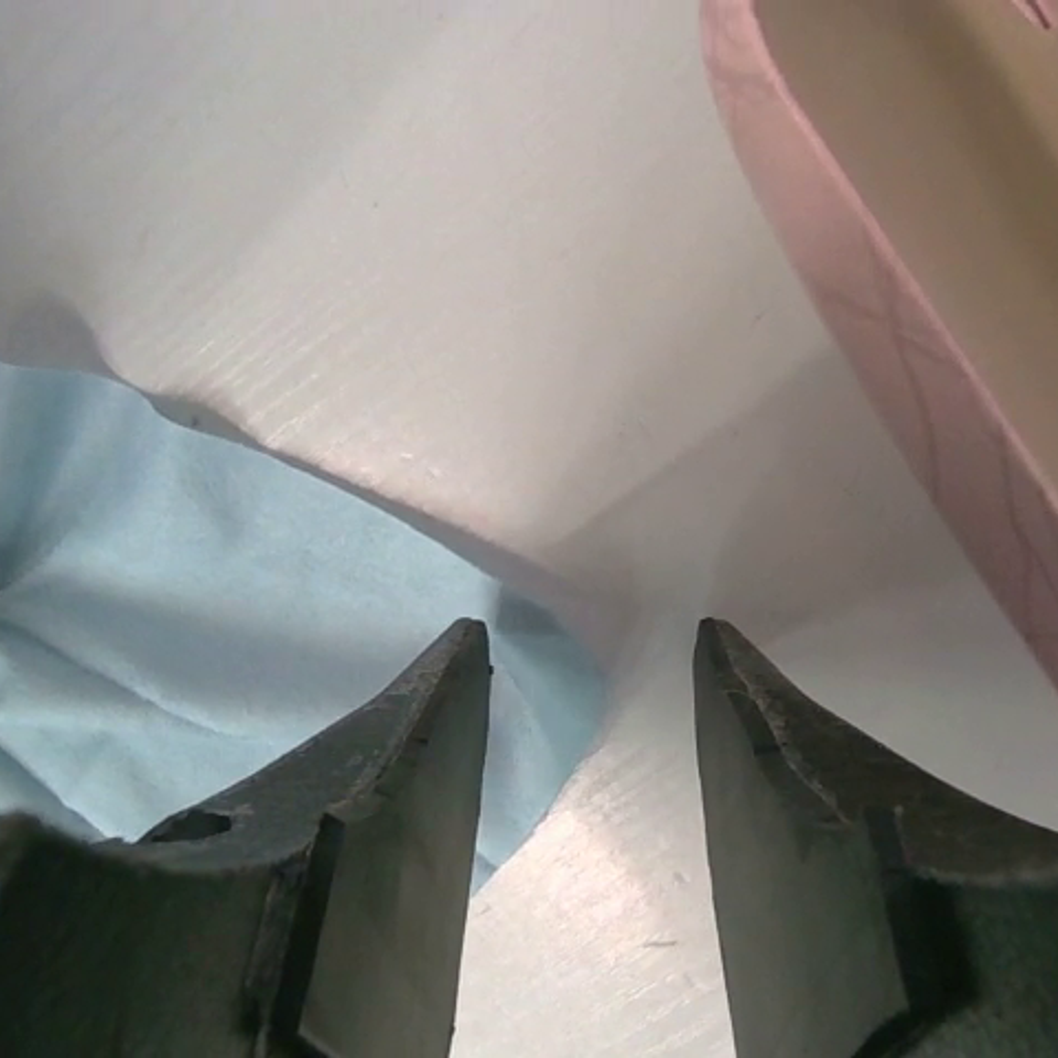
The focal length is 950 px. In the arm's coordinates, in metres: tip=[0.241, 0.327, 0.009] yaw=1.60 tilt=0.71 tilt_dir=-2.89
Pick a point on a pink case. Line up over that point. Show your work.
Pink case: at (981, 519)
Going straight down, the gripper lands at: (595, 629)
Error right in the picture ≈ 0.048 m
Error up in the picture ≈ 0.030 m
Picture right, in the arm's axes = (cos(yaw), sin(yaw)) = (cos(1.60), sin(1.60)) = (-0.029, 1.000)
Picture up, in the arm's axes = (-sin(yaw), cos(yaw)) = (-1.000, -0.029)
Move = error right * picture right + error up * picture up = 0.048 * (-0.029, 1.000) + 0.030 * (-1.000, -0.029) = (-0.031, 0.047) m
New position = tip + move = (0.241, 0.327) + (-0.031, 0.047) = (0.210, 0.374) m
Length of the move = sqrt((-0.031)^2 + 0.047^2) = 0.056 m
Lined up before the move (within 0.02 m)? 0.056 >= 0.02, so no
